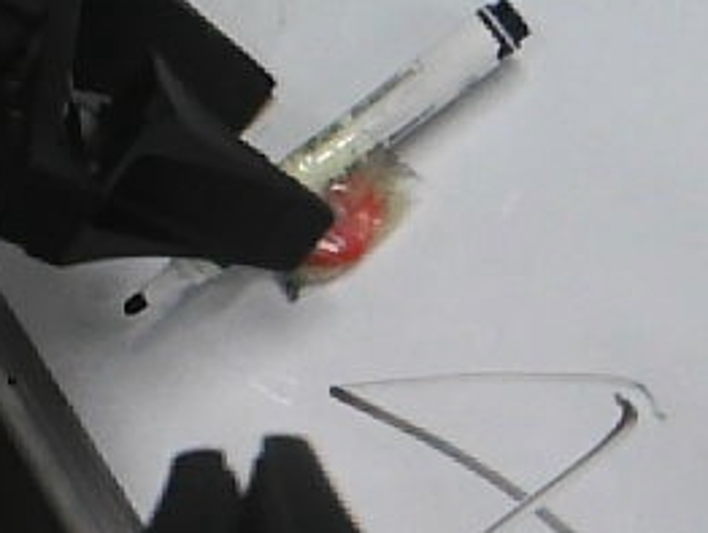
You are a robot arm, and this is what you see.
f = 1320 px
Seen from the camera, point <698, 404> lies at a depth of 32.6 centimeters.
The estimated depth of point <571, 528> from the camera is 32.9 centimeters.
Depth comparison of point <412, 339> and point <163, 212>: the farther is point <412, 339>.
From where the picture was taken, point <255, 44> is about 41.5 centimeters away.
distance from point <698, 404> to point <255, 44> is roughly 17.7 centimeters
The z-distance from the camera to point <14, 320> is 41.6 centimeters.
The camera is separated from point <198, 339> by 38.8 centimeters.
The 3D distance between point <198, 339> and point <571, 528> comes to 12.1 centimeters.
